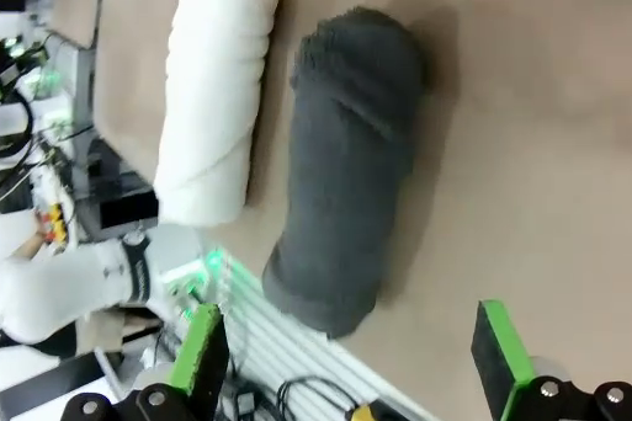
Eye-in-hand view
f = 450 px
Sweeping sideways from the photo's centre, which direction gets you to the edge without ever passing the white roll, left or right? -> right
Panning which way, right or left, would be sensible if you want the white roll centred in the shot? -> left
